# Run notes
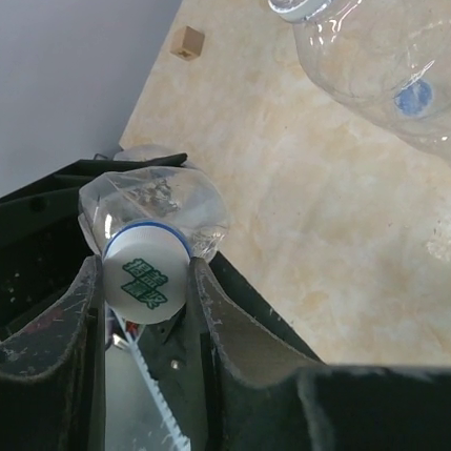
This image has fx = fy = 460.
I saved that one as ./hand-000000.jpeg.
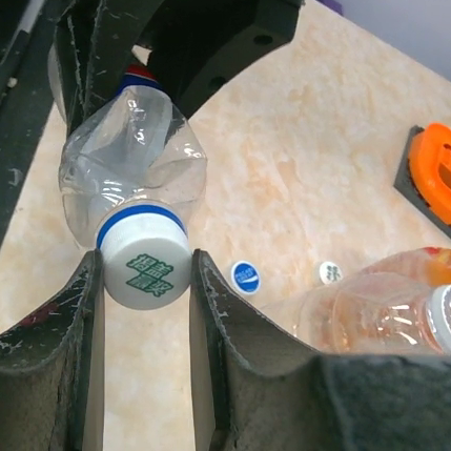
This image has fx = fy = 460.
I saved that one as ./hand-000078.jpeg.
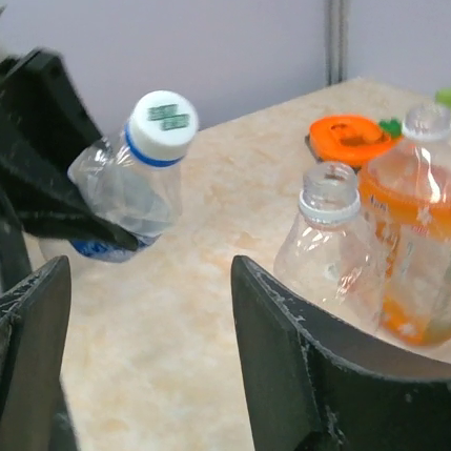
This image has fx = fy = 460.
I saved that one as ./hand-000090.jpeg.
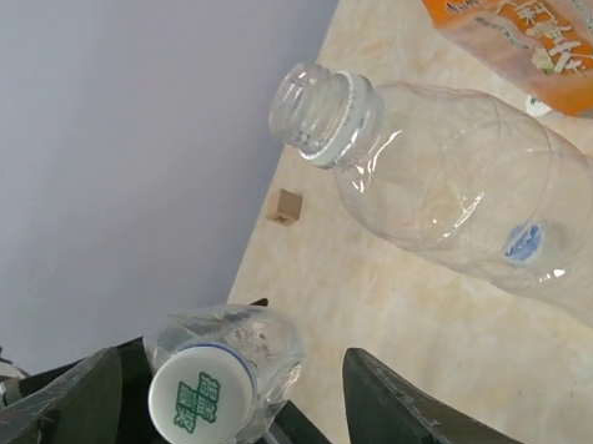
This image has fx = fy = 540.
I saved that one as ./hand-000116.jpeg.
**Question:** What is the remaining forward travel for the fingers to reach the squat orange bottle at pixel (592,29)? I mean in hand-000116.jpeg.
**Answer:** About 16.6 centimetres, forward only.

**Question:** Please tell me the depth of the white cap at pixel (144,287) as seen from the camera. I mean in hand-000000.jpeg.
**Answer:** Approximately 14.5 centimetres.

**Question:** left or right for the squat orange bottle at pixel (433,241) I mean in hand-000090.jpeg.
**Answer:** Going by the photo, right.

